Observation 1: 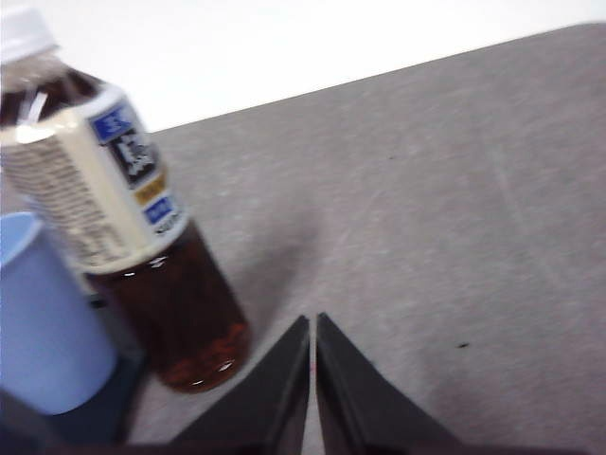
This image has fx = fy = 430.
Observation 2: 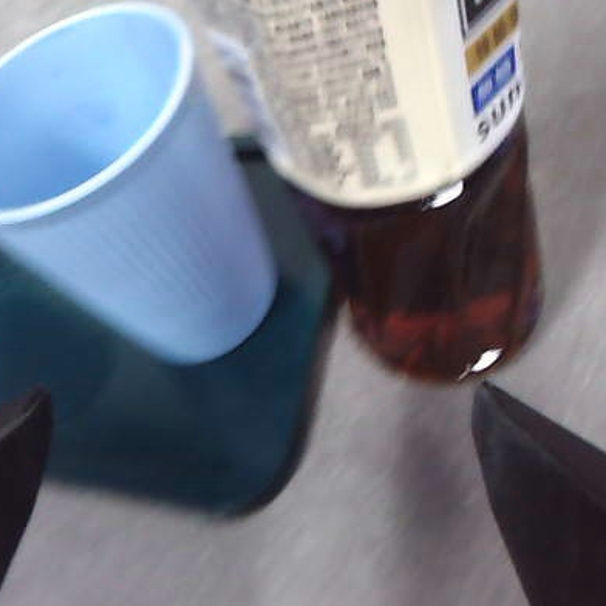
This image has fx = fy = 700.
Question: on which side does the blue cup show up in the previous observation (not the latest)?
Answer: left

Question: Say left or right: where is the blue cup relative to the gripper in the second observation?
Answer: left

